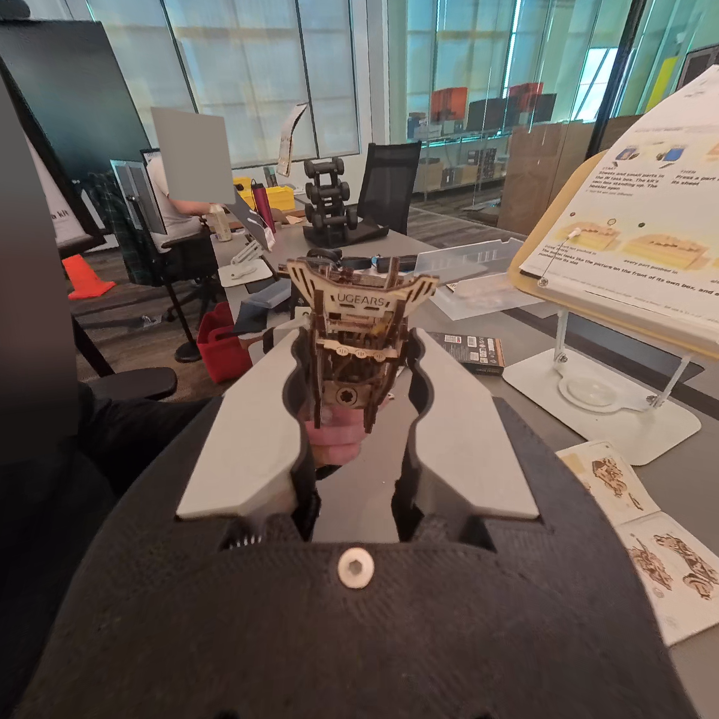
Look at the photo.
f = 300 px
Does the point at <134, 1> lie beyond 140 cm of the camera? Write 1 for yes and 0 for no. 1
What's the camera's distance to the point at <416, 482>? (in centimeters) 7.2 cm
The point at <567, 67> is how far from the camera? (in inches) 156.4 in
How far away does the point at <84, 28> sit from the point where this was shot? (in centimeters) 227.4 cm
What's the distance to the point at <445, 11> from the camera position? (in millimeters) 4090 mm
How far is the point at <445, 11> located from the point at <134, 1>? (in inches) 148.7 in
